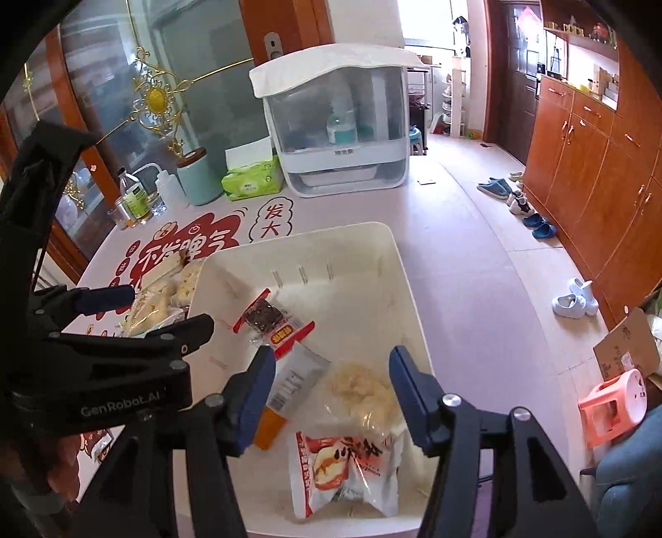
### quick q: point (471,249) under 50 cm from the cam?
yes

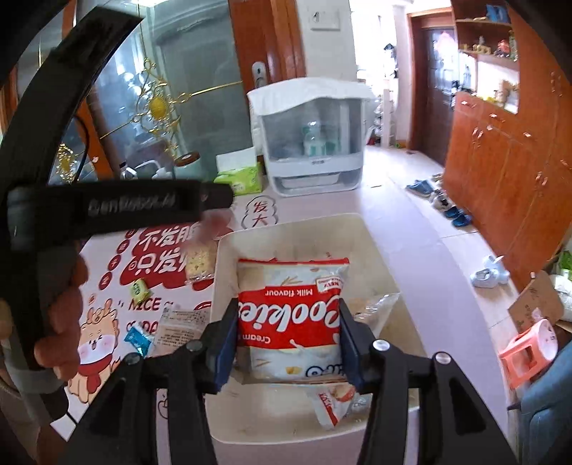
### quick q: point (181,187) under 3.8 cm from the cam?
no

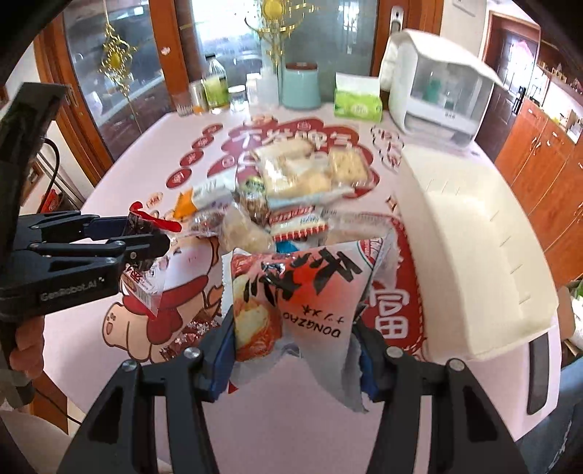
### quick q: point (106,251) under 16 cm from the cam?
yes

